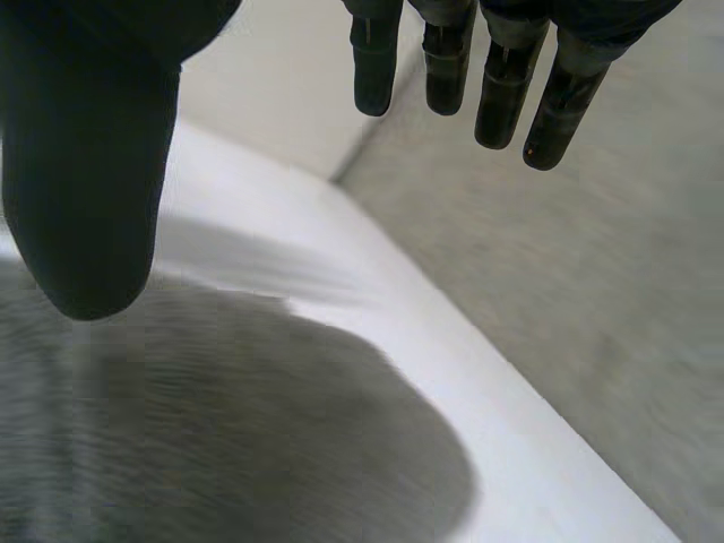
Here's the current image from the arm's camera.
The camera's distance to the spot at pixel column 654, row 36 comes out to 60.3 centimeters.
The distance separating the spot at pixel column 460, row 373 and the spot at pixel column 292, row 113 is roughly 54.2 centimeters.
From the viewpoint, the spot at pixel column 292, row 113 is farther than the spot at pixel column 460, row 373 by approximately 27.8 centimeters.
